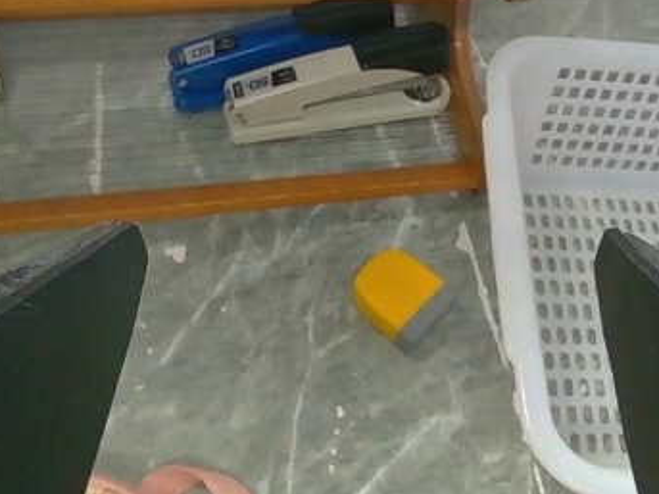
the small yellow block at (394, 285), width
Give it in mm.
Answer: 51 mm
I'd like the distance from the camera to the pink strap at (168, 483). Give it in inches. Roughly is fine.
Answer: 16 in
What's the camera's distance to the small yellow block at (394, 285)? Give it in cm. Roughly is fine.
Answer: 48 cm
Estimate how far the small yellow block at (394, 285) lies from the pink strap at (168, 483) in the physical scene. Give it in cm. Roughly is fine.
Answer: 16 cm
